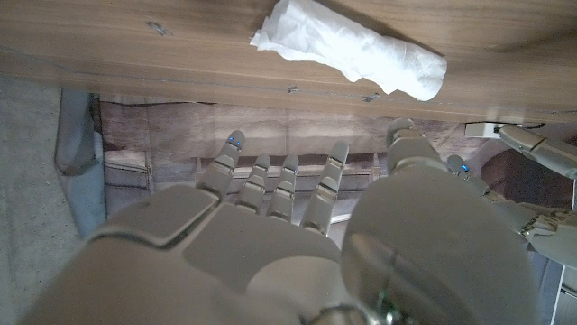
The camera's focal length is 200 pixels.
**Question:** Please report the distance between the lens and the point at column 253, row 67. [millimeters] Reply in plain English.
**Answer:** The distance from the camera to the point at column 253, row 67 comes out to 292 millimeters.

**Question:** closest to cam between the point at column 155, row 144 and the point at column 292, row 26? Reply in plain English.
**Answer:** The nearer to the camera, of the point at column 155, row 144 and the point at column 292, row 26, is the point at column 292, row 26.

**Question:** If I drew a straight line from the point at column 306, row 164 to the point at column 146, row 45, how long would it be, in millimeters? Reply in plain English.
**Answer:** The distance separating the point at column 306, row 164 and the point at column 146, row 45 is roughly 518 millimeters.

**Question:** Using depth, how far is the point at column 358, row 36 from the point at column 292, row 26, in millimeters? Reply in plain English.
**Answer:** From the point at column 358, row 36 to the point at column 292, row 26 it is 51 millimeters.

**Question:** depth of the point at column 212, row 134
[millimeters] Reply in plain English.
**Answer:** The depth of the point at column 212, row 134 is 671 millimeters.

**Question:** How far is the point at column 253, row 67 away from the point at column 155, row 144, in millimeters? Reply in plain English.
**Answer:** A straight line from the point at column 253, row 67 to the point at column 155, row 144 would be 568 millimeters long.

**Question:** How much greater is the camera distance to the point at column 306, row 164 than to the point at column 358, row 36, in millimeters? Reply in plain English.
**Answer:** In this image, the point at column 306, row 164 is behind the point at column 358, row 36 by roughly 539 millimeters.

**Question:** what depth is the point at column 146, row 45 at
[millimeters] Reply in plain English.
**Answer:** The range from the camera to the point at column 146, row 45 is 243 millimeters.

